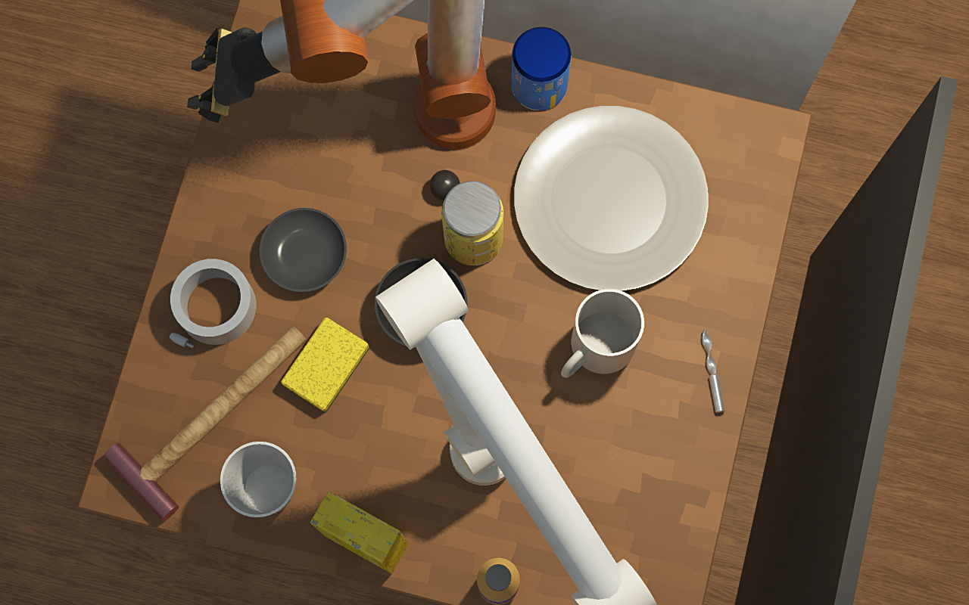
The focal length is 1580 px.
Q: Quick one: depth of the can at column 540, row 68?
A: The distance between the lens and the can at column 540, row 68 is 1.97 meters.
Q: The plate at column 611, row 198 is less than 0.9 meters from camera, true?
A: Nope.
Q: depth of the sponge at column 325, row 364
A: The camera sees the sponge at column 325, row 364 at a depth of 1.97 meters.
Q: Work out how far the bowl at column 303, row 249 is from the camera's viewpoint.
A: From the viewpoint of this photo, the bowl at column 303, row 249 is 2.03 meters away.
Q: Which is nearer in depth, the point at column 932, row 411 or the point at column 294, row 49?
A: The point at column 932, row 411 and the point at column 294, row 49 differ in depth, and the closer of them is the point at column 294, row 49.
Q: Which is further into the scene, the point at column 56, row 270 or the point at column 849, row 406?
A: Between the point at column 56, row 270 and the point at column 849, row 406, the one lying at greater depth is the point at column 56, row 270.
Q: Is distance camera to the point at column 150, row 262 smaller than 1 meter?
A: Nope.
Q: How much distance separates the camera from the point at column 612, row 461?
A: The point at column 612, row 461 appears at a camera distance of 1.96 meters.
